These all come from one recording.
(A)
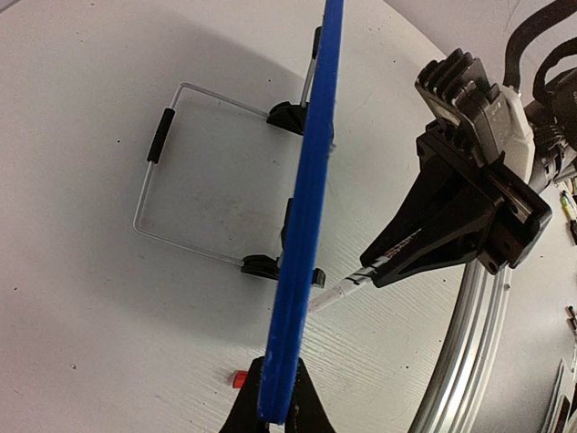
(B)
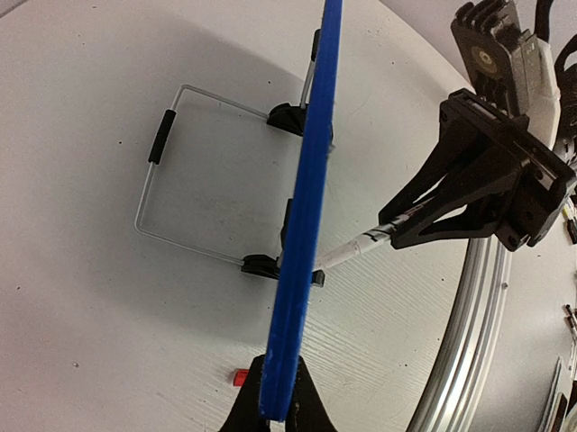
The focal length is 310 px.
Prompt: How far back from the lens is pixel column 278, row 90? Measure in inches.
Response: 13.2 in

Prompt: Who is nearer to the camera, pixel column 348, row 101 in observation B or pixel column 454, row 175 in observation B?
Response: Pixel column 454, row 175 in observation B

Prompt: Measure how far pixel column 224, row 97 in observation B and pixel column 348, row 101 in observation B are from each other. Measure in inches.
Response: 6.4 in

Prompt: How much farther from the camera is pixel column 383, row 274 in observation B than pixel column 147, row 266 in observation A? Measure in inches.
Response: 3.3 in

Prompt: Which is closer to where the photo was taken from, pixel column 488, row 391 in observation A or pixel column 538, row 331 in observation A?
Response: Pixel column 488, row 391 in observation A

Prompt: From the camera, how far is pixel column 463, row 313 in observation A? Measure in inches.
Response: 13.9 in

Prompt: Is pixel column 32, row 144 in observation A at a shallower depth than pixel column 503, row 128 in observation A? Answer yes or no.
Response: No

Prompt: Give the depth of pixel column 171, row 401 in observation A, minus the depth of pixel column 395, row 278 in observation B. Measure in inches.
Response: -4.5 in

